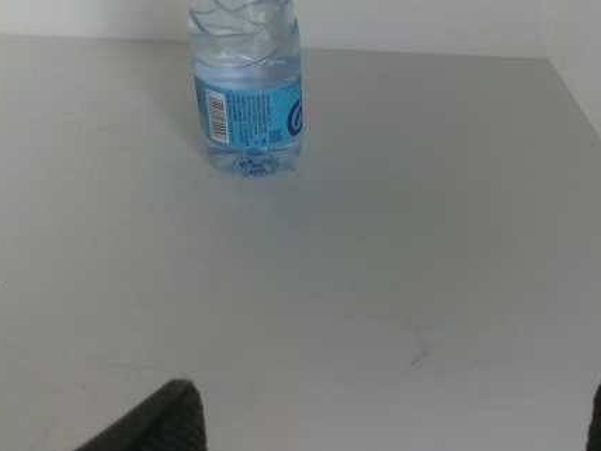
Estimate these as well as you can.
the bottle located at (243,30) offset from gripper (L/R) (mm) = 78 to the left
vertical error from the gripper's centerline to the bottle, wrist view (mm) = 68 up
